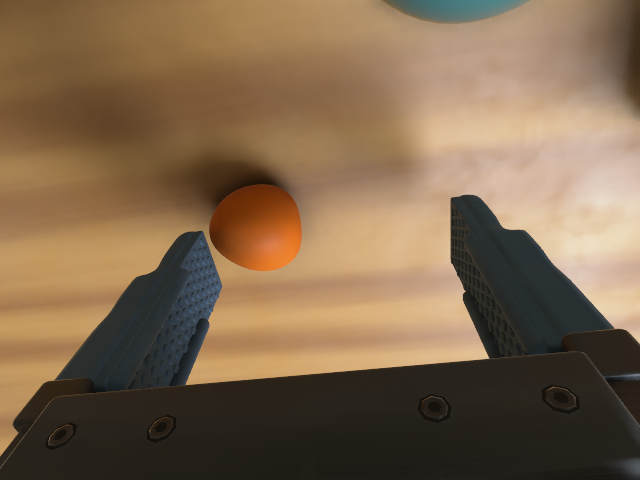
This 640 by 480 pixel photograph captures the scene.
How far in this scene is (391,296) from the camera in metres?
0.211

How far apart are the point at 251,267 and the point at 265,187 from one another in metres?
0.035

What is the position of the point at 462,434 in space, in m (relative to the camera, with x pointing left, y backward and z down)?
(-0.020, -0.053, 0.027)

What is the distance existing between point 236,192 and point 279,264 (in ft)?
0.118

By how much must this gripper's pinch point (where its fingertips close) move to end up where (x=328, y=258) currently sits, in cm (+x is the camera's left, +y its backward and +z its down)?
(-0.1, -4.7, 0.8)

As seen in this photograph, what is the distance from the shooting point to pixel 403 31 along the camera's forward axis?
148 mm

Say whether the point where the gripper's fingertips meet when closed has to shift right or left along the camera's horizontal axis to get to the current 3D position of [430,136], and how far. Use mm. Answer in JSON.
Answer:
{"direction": "right", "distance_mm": 45}

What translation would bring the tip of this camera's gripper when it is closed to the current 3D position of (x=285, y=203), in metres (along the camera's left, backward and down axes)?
(0.018, -0.009, -0.017)

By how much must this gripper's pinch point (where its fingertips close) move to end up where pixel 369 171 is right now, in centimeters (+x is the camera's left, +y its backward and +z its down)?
(-2.0, -2.3, -3.3)

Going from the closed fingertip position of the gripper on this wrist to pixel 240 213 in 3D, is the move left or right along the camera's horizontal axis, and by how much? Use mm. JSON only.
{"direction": "left", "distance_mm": 35}

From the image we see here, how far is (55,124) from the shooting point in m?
0.171

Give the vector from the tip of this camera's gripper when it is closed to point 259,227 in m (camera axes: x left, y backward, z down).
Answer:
(0.027, 0.001, -0.007)

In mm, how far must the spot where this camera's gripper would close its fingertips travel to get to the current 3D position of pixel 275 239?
21

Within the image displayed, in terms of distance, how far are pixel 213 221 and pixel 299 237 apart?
3.7 cm

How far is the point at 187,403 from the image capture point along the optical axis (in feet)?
0.215

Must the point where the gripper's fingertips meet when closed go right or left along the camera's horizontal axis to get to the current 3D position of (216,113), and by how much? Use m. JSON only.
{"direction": "left", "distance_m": 0.048}

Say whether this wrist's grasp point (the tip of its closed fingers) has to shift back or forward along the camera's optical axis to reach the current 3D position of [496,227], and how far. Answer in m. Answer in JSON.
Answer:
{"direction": "back", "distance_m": 0.037}

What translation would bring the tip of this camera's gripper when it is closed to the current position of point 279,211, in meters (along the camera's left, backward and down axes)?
(0.020, -0.004, -0.014)

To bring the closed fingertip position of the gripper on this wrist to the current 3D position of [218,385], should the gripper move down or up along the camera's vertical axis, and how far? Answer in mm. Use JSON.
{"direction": "down", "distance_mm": 24}

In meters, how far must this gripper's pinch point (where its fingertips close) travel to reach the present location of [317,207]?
0.038
